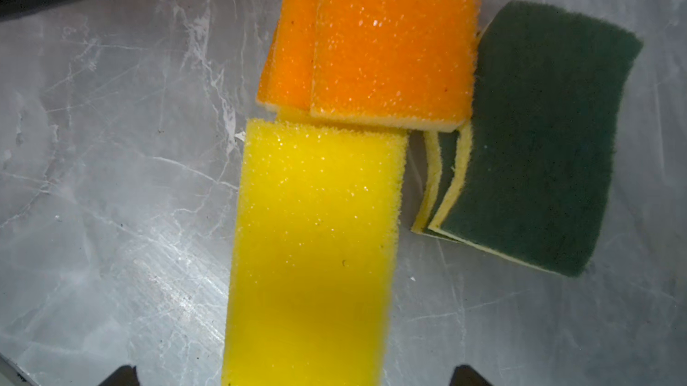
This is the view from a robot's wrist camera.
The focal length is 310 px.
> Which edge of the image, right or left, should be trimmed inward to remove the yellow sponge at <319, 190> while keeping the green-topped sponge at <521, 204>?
left
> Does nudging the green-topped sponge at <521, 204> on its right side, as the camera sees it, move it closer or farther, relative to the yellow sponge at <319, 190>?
closer
